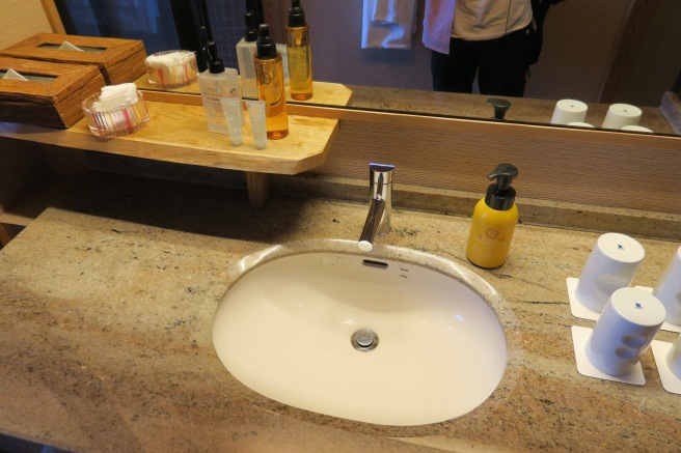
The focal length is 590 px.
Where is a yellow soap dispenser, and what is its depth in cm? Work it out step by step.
Pixel: (494, 220)
Endpoints: (483, 267), (508, 164)
Apparent size = √((508 - 483)² + (267 - 164)²) = 106 px
Actual size ≈ 15.1 cm
Distance from the camera = focal length × actual size / apparent size = 590 × 15.1 / 106 = 84.0 cm
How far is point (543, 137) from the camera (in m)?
0.911
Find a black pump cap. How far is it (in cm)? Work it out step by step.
Pixel: (501, 188)
Endpoints: (496, 209), (507, 164)
Apparent size = √((507 - 496)² + (209 - 164)²) = 46 px
Actual size ≈ 6.4 cm
Distance from the camera = focal length × actual size / apparent size = 590 × 6.4 / 46 = 82.1 cm
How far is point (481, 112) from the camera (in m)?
0.926
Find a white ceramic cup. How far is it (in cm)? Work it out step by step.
Pixel: (624, 331)
Endpoints: (599, 369), (649, 292)
Apparent size = √((649 - 599)² + (369 - 292)²) = 92 px
Actual size ≈ 10.9 cm
Distance from the camera = focal length × actual size / apparent size = 590 × 10.9 / 92 = 69.9 cm
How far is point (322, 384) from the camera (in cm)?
85.0
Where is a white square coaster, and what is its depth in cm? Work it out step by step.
Pixel: (595, 371)
Endpoints: (572, 342), (642, 385)
Apparent size = √((642 - 572)² + (385 - 342)²) = 82 px
Actual size ≈ 10.5 cm
Distance from the camera = focal length × actual size / apparent size = 590 × 10.5 / 82 = 75.5 cm
